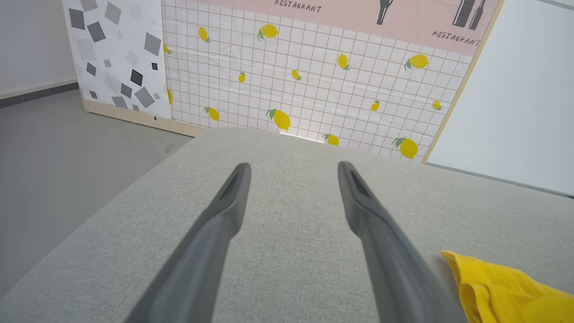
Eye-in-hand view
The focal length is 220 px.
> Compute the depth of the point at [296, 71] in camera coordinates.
914mm
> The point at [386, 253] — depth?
63mm
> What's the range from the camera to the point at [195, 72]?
985mm
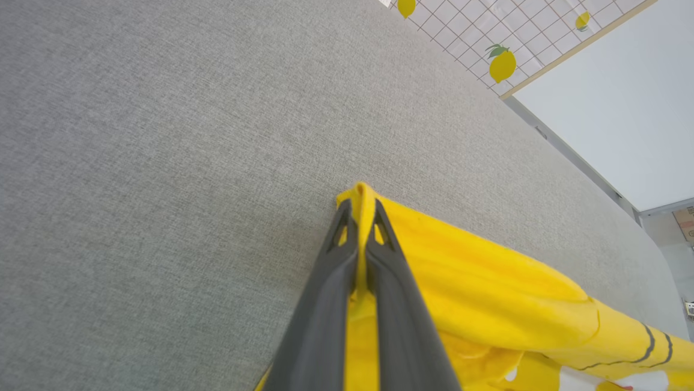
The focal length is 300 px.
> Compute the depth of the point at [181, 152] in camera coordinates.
170mm
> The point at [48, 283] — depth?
130mm
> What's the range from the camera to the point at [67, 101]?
152mm
